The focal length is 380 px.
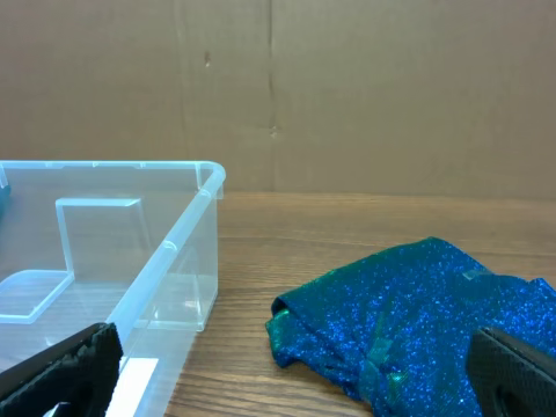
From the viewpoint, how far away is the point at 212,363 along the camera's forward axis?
322 mm

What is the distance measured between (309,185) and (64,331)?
0.41 meters

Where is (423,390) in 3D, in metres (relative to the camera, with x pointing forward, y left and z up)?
(0.249, -0.098, -0.123)

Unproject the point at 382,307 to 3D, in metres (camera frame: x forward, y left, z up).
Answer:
(0.318, -0.090, -0.085)

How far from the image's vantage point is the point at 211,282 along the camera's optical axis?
1.232 ft

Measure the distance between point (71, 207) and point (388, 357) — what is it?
13.29 inches

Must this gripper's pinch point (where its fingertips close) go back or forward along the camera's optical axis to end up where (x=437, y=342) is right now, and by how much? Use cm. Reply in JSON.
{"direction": "forward", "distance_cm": 18.5}

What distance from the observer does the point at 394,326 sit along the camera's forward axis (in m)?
0.30

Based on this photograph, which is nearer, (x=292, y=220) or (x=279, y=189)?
(x=292, y=220)

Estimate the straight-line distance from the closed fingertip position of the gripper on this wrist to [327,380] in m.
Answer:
0.23

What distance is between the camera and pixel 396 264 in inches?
14.23

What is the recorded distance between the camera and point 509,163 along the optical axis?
583mm

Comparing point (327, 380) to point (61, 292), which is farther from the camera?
point (61, 292)

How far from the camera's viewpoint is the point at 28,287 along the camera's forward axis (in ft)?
1.40

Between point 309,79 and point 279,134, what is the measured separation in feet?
0.33

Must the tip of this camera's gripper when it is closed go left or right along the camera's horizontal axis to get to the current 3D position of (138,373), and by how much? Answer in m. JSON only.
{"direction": "left", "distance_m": 0.090}

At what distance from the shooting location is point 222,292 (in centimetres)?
40.8

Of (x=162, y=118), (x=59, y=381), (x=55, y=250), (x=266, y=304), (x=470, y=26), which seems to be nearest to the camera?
(x=59, y=381)

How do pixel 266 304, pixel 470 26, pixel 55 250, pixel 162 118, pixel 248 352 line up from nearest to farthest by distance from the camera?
1. pixel 248 352
2. pixel 266 304
3. pixel 55 250
4. pixel 470 26
5. pixel 162 118

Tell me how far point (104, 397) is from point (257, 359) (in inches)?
9.81

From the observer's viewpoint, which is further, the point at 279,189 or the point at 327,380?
the point at 279,189

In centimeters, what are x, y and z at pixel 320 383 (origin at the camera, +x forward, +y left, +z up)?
(29.7, -3.4, -13.9)

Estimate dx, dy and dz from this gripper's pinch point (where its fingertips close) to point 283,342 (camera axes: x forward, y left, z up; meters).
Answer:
(0.216, -0.001, -0.076)

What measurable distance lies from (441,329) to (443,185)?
378 millimetres

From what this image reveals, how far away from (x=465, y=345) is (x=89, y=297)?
0.36 metres

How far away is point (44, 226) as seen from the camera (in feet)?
1.37

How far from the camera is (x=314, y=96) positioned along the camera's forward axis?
588 mm
